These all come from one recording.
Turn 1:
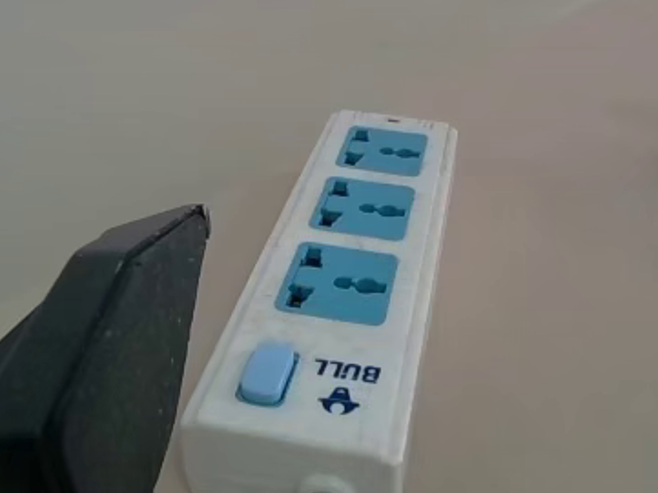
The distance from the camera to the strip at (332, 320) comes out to 199 mm.
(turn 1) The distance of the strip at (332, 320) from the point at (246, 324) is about 23 mm.
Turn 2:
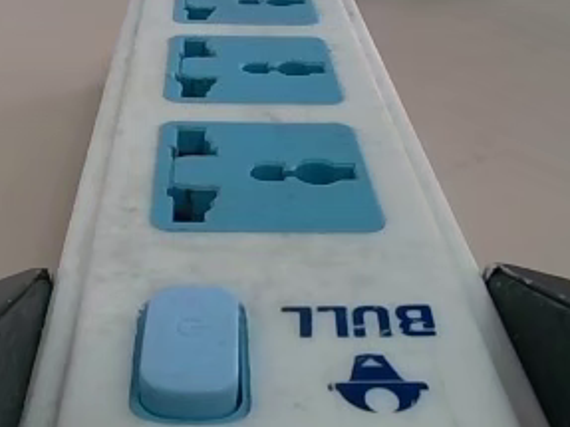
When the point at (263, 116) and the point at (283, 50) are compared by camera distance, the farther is the point at (283, 50).
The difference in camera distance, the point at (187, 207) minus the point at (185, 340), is 37 mm.
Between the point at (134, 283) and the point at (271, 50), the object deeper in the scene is the point at (271, 50).
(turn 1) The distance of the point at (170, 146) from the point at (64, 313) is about 288 mm.
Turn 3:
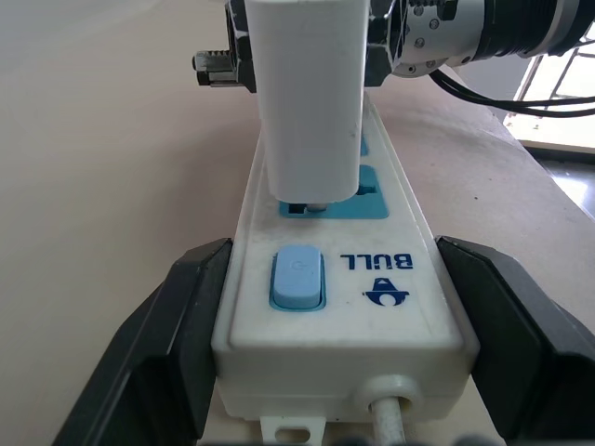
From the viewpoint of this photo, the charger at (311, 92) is 74 mm away.
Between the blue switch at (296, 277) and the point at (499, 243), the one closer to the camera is the blue switch at (296, 277).
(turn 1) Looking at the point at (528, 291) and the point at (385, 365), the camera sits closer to the point at (385, 365).
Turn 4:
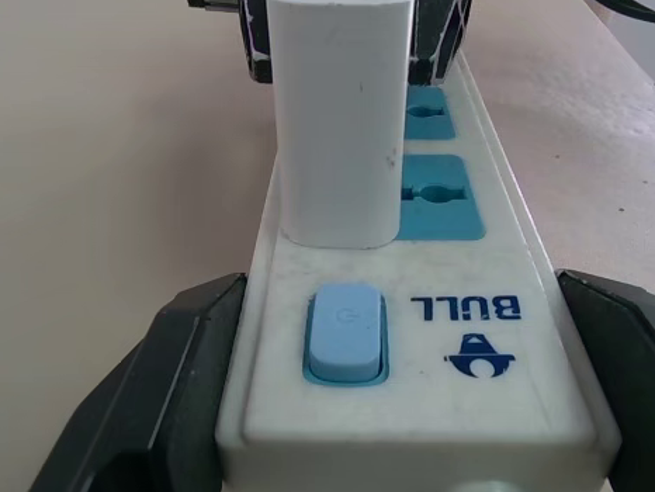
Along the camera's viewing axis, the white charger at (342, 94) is 88 mm out.
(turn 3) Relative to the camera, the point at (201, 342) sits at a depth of 71 mm.
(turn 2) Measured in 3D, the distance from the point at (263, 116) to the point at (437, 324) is 59 mm.
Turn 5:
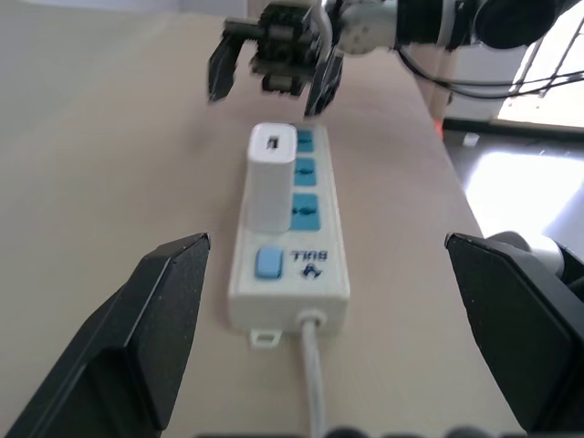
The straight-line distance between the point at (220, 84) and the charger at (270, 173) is 152 mm.
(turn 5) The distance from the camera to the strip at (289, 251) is 189 mm.
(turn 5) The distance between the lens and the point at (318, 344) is 193 mm.
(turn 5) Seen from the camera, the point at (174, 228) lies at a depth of 239 mm.
